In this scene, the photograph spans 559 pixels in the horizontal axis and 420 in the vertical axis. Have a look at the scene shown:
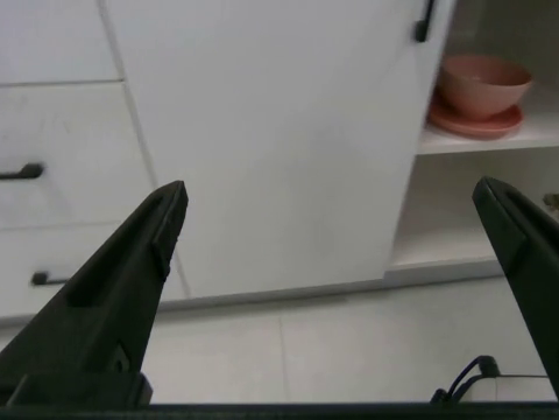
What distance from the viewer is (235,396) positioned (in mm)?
707

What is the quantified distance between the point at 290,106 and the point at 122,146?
22.6 centimetres

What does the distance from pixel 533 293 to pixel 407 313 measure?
0.777 metres

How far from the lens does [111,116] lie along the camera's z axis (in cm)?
48.9

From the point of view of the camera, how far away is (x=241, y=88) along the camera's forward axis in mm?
481

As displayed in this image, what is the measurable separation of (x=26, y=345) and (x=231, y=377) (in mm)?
726

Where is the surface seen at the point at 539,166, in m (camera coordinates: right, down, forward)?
(0.556, -0.094, 0.771)

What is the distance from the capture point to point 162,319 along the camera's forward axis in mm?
817

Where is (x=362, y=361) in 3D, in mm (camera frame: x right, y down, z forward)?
(168, 302, 748)

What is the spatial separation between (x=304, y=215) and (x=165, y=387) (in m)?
0.424

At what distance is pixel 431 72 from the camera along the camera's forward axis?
0.491 meters

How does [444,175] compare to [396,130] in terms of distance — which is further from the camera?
[444,175]

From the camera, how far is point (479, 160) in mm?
971

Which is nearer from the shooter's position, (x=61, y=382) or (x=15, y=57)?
(x=61, y=382)

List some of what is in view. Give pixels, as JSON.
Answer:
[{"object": "bowl", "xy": [483, 82]}]

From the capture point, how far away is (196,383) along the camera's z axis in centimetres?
73.0

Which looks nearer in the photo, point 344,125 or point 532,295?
point 532,295

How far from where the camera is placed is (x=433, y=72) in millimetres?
492
